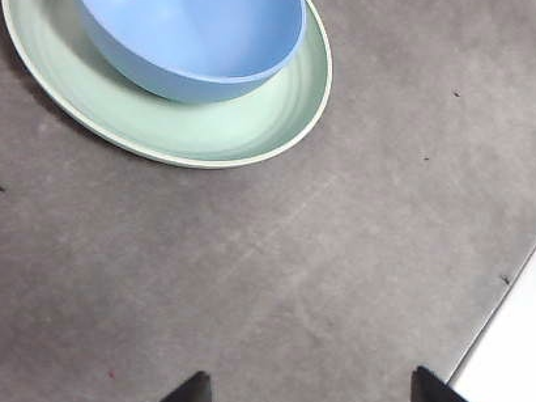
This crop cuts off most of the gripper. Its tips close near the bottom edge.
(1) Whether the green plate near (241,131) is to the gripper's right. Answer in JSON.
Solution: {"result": false}
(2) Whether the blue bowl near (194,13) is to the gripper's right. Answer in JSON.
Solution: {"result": false}
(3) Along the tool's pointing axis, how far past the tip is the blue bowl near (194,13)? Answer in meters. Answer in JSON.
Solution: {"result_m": 0.320}
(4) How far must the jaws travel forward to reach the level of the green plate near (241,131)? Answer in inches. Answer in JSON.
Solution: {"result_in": 10.9}
